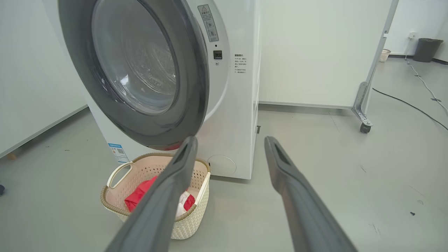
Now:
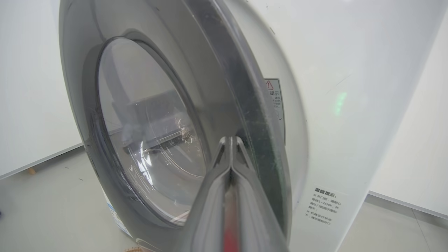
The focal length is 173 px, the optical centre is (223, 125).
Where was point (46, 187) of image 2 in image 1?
[36, 163]
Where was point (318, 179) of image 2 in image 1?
[234, 49]
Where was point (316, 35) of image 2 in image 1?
out of view
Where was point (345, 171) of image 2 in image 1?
[243, 41]
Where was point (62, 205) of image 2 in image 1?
[60, 169]
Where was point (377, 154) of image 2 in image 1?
[251, 29]
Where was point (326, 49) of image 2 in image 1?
out of view
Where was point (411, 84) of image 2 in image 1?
out of view
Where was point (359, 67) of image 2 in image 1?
out of view
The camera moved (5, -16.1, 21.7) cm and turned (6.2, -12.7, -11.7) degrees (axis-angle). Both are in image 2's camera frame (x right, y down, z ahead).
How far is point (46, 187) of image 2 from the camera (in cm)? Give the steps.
Same point in image 1: (36, 163)
Lens distortion: too large to triangulate
Depth by eye ≈ 70.4 cm
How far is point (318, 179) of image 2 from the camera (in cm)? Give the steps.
Same point in image 1: (234, 49)
Lens distortion: small
Without the rotation = (234, 49) rotated by (-6.2, 12.7, 11.7) degrees = (286, 75)
Parallax in y = 75 − 179 = -104 px
Pixels from centre = 75 − 125 = -50 px
Depth = (focal length × move down − pixels from centre × move ahead) / parallax = (173 × (-16.1) − (-50) × 21.7) / (-104) = (-2785.3 − (-1085)) / (-104) = -1700.3 / (-104) = 16.3 cm
